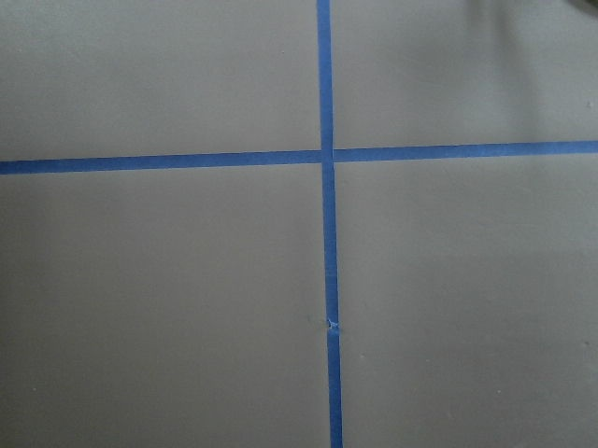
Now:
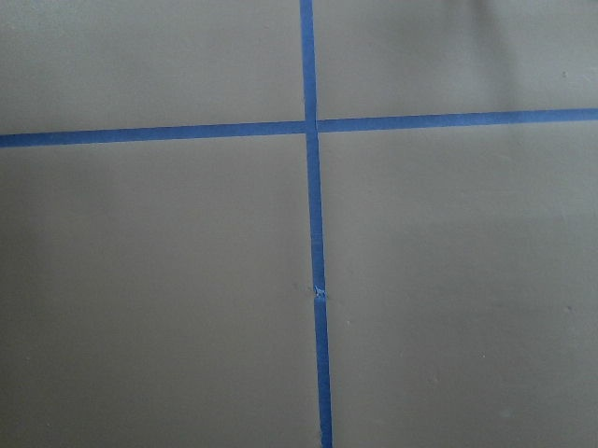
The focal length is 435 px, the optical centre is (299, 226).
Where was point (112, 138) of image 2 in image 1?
[122, 166]
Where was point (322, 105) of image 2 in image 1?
[339, 134]
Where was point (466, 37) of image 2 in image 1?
[489, 66]
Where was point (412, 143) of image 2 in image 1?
[431, 174]
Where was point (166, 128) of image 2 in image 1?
[178, 156]
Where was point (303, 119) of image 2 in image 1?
[319, 148]
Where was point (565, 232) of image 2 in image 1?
[585, 267]
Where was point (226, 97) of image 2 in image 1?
[240, 125]
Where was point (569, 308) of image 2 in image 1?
[587, 343]
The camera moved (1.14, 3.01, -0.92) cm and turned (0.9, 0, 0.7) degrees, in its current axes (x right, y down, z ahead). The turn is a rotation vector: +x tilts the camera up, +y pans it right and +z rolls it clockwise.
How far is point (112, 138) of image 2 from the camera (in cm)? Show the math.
Match in image 1: (122, 166)
Lens distortion: small
Corrected for the turn = (122, 166) rotated by (-0.9, 0, -0.7) degrees = (122, 175)
Parallax in y = 175 - 138 = 37 px
Pixels from centre = 175 - 226 = -51 px
Depth = (focal length · move down - pixels from centre · move ahead) / parallax = (435 · 3.01 - (-51) · (-0.92)) / 37 = (1309.35 - 46.92) / 37 = 1262.43 / 37 = 34.1 cm
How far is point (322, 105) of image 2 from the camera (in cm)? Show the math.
Match in image 1: (339, 134)
Lens distortion: small
Corrected for the turn = (339, 134) rotated by (-0.9, 0, -0.7) degrees = (338, 141)
Parallax in y = 141 - 105 = 36 px
Pixels from centre = 141 - 226 = -85 px
Depth = (focal length · move down - pixels from centre · move ahead) / parallax = (435 · 3.01 - (-85) · (-0.92)) / 36 = (1309.35 - 78.2) / 36 = 1231.15 / 36 = 34.2 cm
